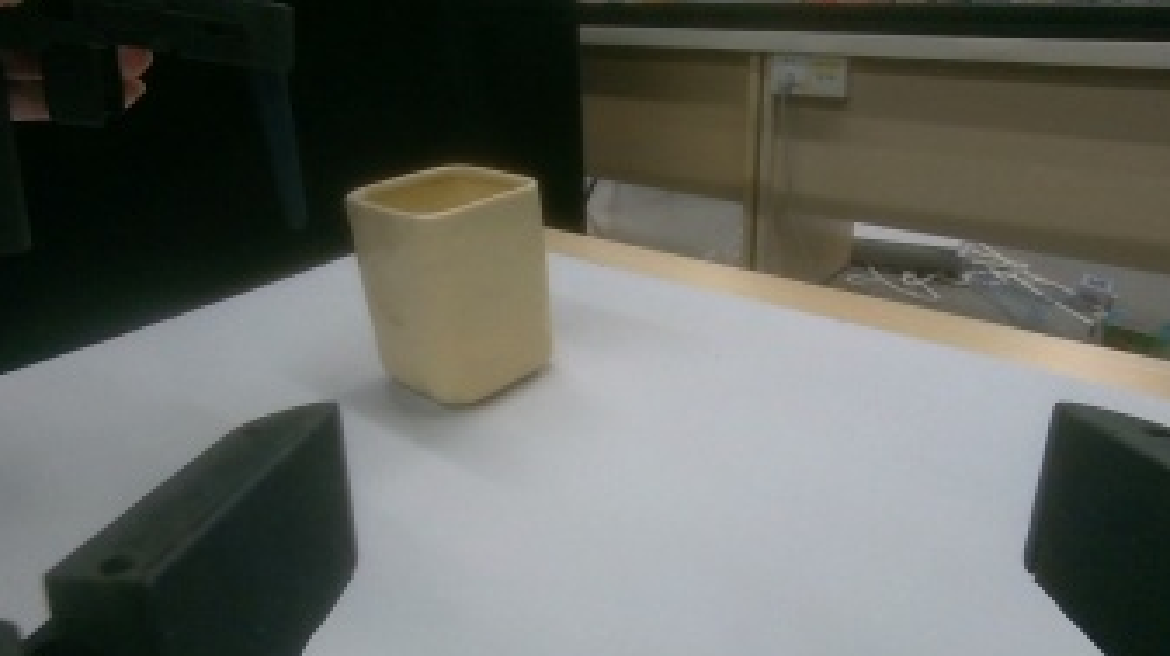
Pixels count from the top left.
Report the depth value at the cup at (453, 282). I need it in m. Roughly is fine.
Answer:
Maybe 0.37 metres.
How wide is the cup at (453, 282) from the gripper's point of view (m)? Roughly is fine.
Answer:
Close to 0.10 metres.
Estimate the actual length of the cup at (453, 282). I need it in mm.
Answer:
138 millimetres end to end.
